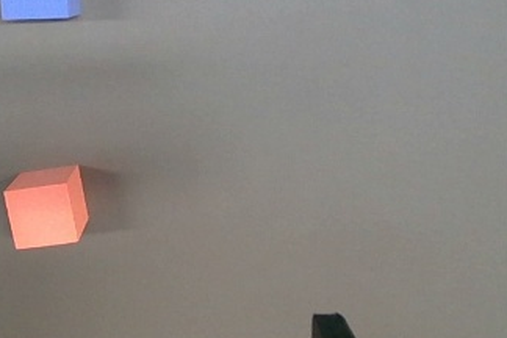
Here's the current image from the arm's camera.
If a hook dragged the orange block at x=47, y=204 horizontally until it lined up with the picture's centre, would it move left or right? right
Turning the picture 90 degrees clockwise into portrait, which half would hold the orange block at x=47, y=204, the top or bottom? top
